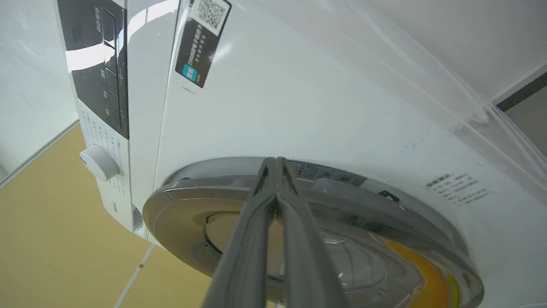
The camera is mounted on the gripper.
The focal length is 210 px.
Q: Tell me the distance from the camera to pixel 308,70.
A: Measured from the camera, pixel 308,70 is 5.5 inches away.
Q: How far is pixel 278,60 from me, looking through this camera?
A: As far as I can tell, pixel 278,60 is 5.4 inches from the camera.
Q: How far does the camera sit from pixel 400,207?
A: Pixel 400,207 has a depth from the camera of 6.9 inches.
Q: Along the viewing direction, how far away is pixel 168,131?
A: Pixel 168,131 sits 8.6 inches from the camera.
